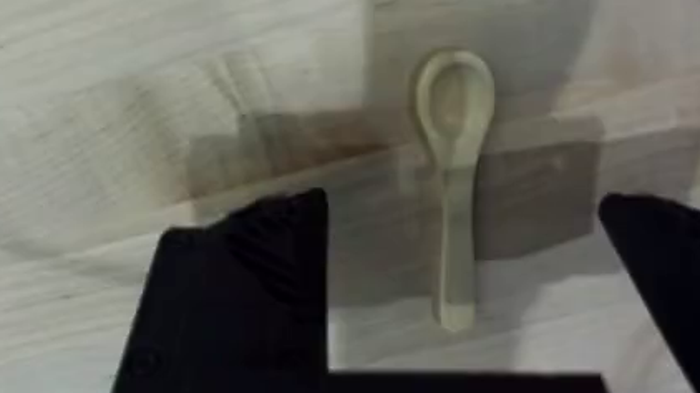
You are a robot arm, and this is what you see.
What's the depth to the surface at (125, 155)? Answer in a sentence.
It's about 19.8 centimetres away.
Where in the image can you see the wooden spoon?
(450, 178)
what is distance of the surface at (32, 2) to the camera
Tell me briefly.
17.4 centimetres.
